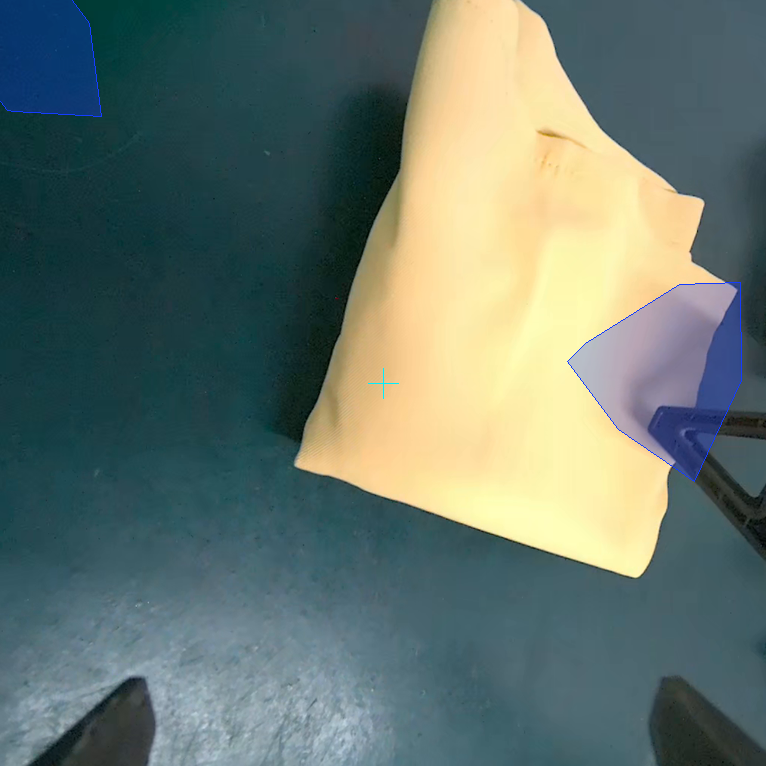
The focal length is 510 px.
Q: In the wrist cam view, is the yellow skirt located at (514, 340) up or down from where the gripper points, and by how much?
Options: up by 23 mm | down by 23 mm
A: up by 23 mm
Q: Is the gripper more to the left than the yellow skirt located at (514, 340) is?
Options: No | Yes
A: Yes
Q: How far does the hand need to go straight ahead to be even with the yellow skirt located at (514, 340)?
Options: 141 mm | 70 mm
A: 141 mm
